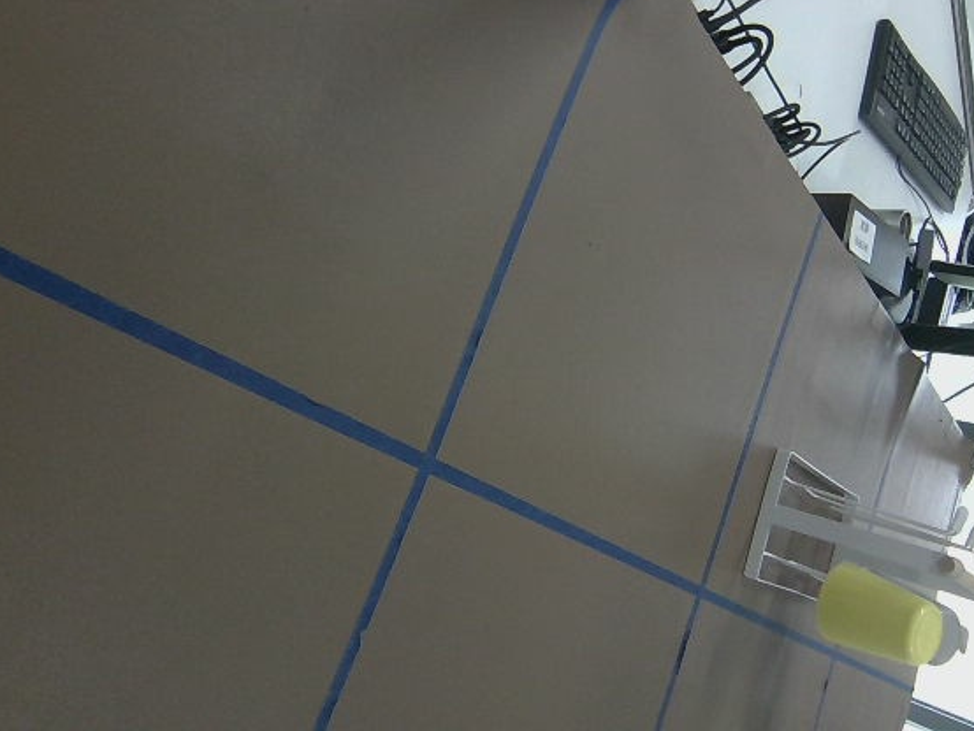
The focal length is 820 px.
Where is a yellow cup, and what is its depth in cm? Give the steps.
Position in the image: (869, 615)
Endpoints: (869, 652), (892, 582)
Size in pixels = √((892 - 869)² + (652 - 582)²) = 74 px
Physical size ≈ 6.7 cm
Depth = focal length · physical size / size in pixels = 820 · 6.7 / 74 = 74.2 cm
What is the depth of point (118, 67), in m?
0.34
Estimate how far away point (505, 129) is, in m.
0.50
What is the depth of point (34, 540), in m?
0.34
